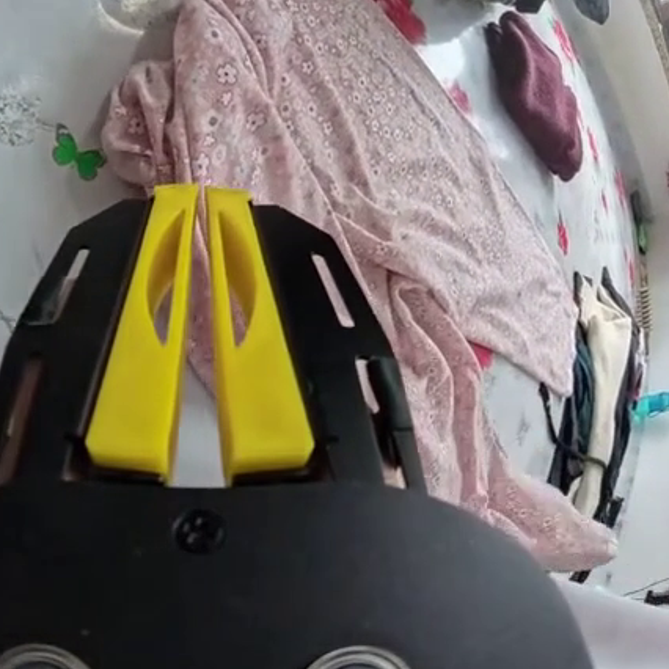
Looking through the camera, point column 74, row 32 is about 24.0 centimeters away.
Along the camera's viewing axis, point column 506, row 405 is 80.5 centimeters out.
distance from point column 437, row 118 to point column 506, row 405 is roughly 50.8 centimeters
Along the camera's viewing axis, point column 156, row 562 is 5.2 centimeters out.
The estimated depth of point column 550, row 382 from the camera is 99.4 centimeters.
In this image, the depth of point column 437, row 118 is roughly 63.8 centimeters.
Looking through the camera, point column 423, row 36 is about 63.5 centimeters away.
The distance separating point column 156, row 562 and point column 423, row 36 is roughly 79.9 centimeters.
